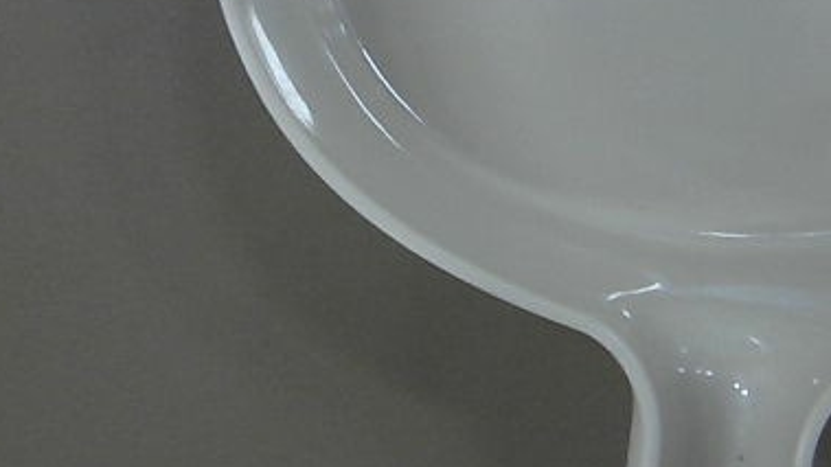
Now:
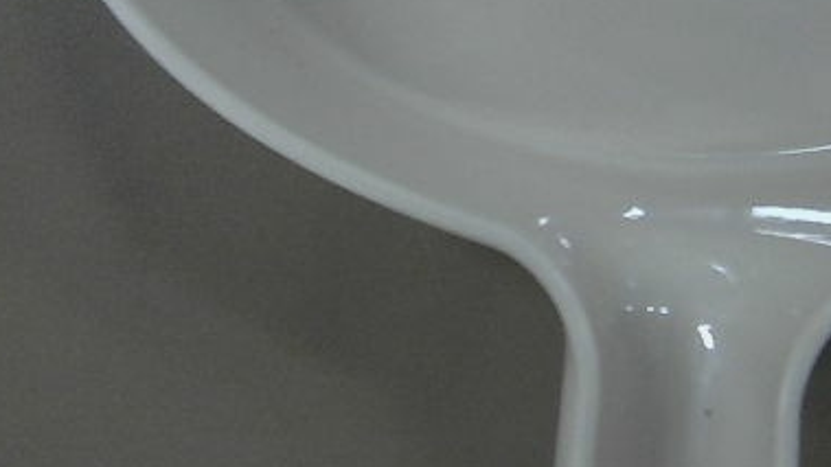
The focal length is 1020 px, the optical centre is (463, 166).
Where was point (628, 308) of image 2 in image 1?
[680, 370]
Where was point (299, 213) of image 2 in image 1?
[400, 273]
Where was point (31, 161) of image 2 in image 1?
[180, 224]
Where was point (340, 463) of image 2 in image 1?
out of view
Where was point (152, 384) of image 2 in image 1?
[275, 410]
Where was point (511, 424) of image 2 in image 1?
[573, 451]
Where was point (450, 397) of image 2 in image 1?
[522, 428]
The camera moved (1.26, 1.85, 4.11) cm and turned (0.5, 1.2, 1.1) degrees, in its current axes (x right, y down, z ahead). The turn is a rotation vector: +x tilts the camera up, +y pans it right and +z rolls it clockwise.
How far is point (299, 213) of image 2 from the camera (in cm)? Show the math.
In image 1: (400, 273)
Lens distortion: small
Corrected for the turn = (400, 273) rotated by (-0.5, -1.2, -1.1) degrees = (381, 284)
Disparity in x = 381 - 299 = 82 px
Pixels from centre = 381 - 463 = -82 px
Depth = (focal length * move right - pixels from centre * move ahead) / disparity = (1020 * 1.26 - (-82) * 4.11) / 82 = (1285.2 - (-337.02)) / 82 = 1622.22 / 82 = 19.8 cm
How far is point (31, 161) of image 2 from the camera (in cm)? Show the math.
In image 1: (180, 224)
Lens distortion: small
Corrected for the turn = (180, 224) rotated by (-0.5, -1.2, -1.1) degrees = (158, 239)
Disparity in x = 158 - 31 = 127 px
Pixels from centre = 158 - 463 = -305 px
Depth = (focal length * move right - pixels from centre * move ahead) / disparity = (1020 * 1.26 - (-305) * 4.11) / 127 = (1285.2 - (-1253.55)) / 127 = 2538.75 / 127 = 20.0 cm
